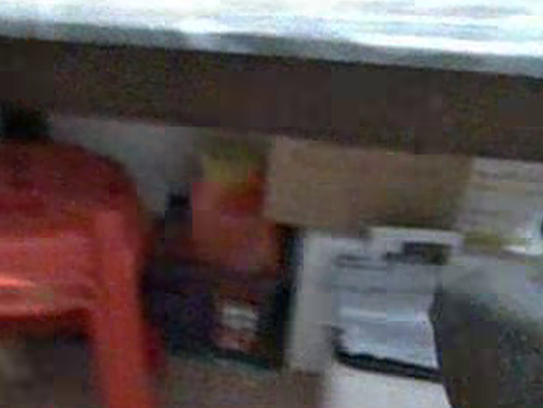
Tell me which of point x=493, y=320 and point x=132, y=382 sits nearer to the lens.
Point x=493, y=320.
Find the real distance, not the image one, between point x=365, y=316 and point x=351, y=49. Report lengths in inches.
About 20.1 inches.
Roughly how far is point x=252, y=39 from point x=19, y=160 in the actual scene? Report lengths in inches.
About 18.3 inches.
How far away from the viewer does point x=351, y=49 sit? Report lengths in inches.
About 21.7 inches.
